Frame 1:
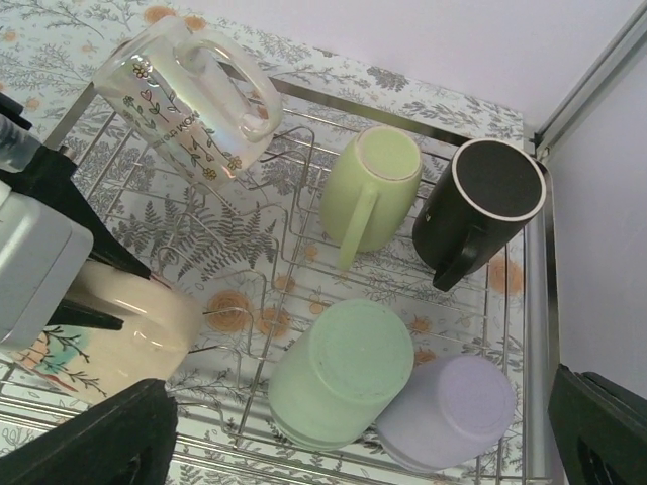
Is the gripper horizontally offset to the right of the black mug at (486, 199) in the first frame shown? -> No.
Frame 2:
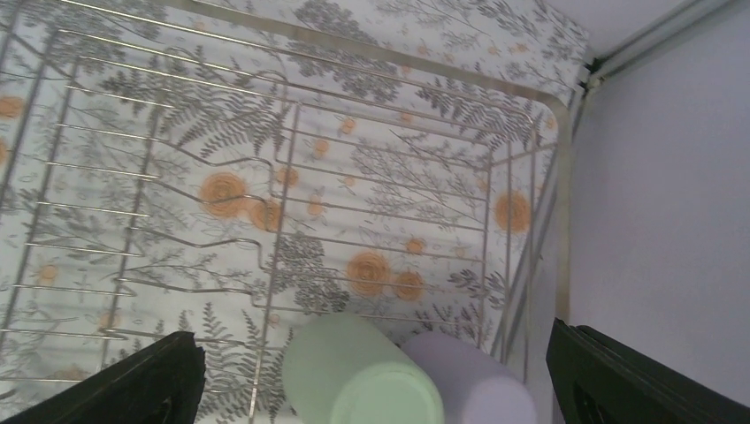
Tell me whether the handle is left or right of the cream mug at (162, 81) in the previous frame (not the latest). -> right
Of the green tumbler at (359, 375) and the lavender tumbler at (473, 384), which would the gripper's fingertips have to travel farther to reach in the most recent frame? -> lavender tumbler
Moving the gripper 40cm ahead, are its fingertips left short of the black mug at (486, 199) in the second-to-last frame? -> No.
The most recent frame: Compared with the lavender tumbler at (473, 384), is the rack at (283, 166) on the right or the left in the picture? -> left
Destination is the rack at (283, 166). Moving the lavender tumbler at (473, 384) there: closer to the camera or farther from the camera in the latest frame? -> farther
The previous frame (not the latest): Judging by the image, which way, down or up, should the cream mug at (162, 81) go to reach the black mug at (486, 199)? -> down
